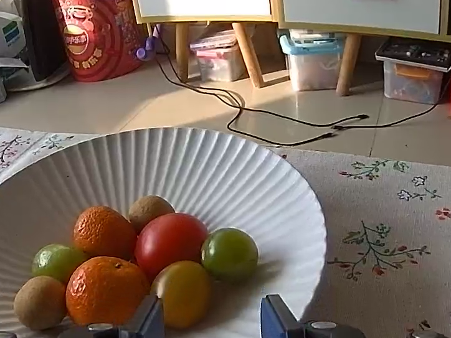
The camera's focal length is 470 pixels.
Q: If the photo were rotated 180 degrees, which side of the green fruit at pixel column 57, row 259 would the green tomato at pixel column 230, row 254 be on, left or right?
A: left
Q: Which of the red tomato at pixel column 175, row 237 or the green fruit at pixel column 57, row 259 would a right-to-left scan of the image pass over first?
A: the red tomato
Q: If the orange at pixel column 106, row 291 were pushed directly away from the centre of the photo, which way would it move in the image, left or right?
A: left
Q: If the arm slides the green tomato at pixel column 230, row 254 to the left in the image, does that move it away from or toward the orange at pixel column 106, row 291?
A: toward
